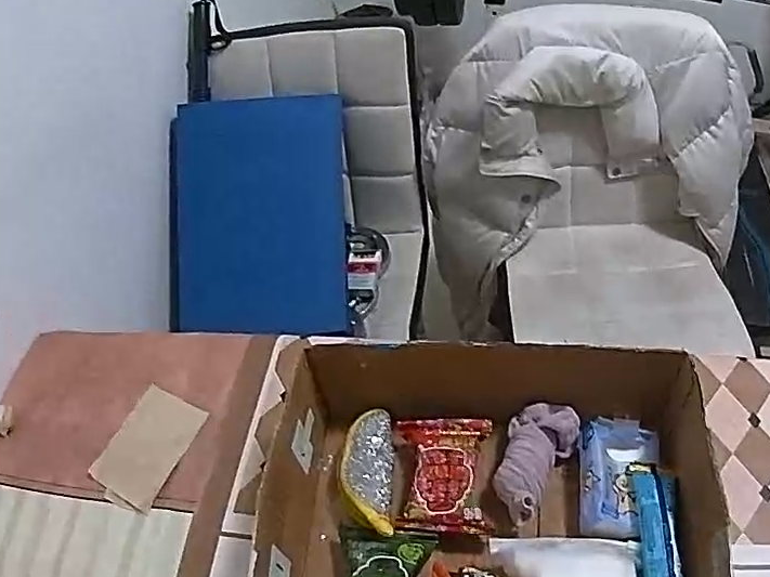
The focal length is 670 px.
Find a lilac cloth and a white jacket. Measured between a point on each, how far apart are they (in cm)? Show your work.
Lilac cloth: pixel (532, 462), depth ≈ 56.9 cm
White jacket: pixel (633, 133), depth ≈ 110.2 cm
Difference across the image ≈ 56.5 cm
Depth difference = 110.2 - 56.9 = 53.3 cm
Straight-line distance = √(difference across the image² + depth difference²) = √(56.5² + 53.3²) = 77.7 cm
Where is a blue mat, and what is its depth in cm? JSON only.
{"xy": [257, 213], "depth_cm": 104.7}
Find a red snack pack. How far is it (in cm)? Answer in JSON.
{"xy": [446, 489], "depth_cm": 56.3}
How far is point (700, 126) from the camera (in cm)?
107.5
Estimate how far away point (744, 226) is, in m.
1.663
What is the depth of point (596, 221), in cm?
124.4
